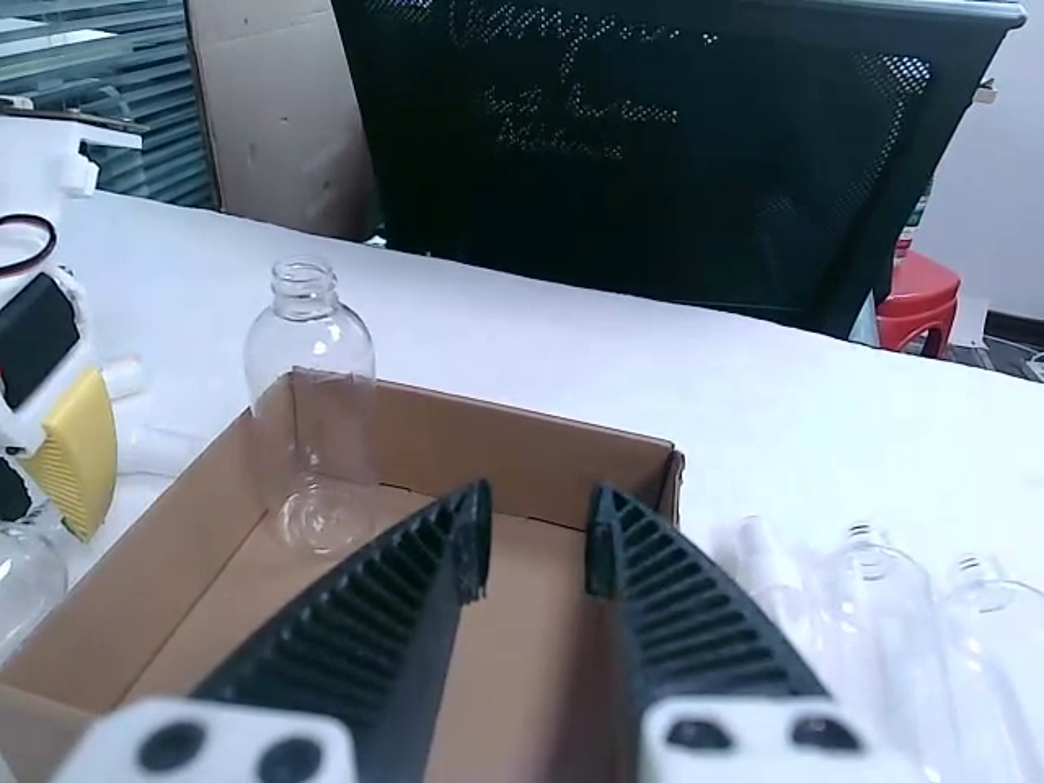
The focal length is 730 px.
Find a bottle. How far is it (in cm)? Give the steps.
Pixel: (310, 346)
Opposite edges: (252, 406), (372, 406)
Apparent size = 372 - 252 = 120 px
True size ≈ 4.4 cm
Depth = focal length × true size / apparent size = 730 × 4.4 / 120 = 26.8 cm
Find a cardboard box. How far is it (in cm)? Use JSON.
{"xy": [198, 575], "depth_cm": 28.3}
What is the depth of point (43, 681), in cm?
21.4
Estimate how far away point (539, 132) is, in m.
0.641
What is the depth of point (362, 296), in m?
0.507
